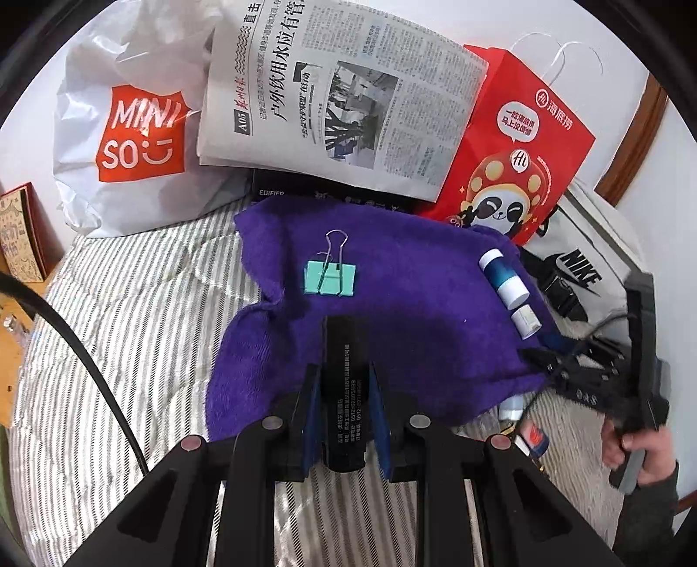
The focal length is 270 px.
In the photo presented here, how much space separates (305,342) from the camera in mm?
195

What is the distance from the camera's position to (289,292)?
0.692 feet

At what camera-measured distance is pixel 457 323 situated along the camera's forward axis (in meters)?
0.250

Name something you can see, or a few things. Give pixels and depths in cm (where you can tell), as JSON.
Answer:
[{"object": "purple towel", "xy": [392, 305], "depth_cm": 24.0}, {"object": "black cable", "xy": [80, 352]}, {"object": "white MINISO bag", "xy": [130, 144]}, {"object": "slim black box", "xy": [343, 349], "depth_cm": 12.0}, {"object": "green binder clip", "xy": [330, 277], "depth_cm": 22.3}, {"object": "newspaper", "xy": [339, 96], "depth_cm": 19.0}]

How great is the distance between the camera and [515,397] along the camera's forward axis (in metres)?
0.190

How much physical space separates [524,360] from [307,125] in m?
0.317

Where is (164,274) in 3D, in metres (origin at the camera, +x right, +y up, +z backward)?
(-0.161, 0.025, -0.201)

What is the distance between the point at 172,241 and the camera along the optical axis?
0.226 metres

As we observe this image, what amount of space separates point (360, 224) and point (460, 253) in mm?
141

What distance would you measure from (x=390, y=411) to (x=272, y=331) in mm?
102

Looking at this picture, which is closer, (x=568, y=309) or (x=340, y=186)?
(x=340, y=186)

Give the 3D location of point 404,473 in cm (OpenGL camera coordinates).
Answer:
(1.7, -4.8, -6.3)

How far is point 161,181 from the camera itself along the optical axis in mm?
171

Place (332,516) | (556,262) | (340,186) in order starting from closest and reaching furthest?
1. (332,516)
2. (340,186)
3. (556,262)

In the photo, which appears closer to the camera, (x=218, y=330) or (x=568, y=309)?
(x=218, y=330)

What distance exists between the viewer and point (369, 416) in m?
0.108

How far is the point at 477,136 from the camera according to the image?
0.236 meters

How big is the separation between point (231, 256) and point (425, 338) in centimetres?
19.3
